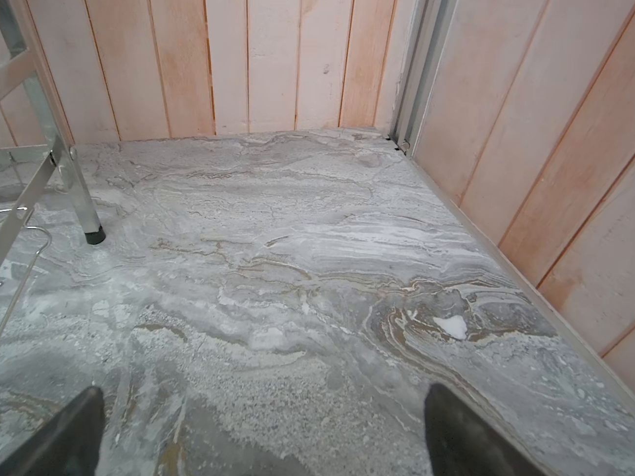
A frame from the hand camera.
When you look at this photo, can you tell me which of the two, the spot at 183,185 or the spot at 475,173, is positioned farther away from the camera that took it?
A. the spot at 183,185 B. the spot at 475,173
B
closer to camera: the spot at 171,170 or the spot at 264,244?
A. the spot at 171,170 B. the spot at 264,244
B
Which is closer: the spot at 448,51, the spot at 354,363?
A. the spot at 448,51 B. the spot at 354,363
B
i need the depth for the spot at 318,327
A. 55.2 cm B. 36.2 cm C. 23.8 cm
C
